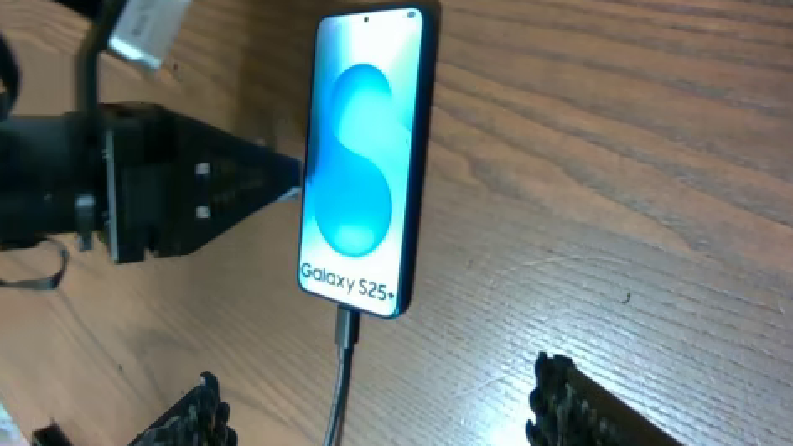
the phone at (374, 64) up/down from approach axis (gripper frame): up by 2.9 centimetres
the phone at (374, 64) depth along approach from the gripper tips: 21.2 centimetres
